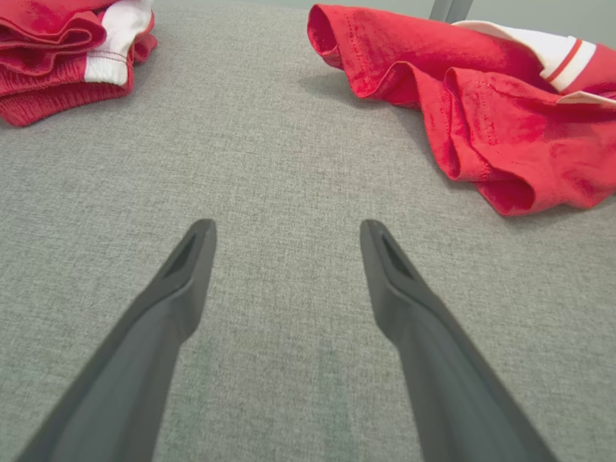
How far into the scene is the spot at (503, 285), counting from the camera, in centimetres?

17.2 centimetres.

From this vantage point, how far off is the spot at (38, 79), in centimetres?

18.4 centimetres from the camera.

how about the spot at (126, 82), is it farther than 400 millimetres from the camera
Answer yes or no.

No

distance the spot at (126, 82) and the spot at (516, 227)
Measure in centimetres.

Estimated: 23.6 centimetres.

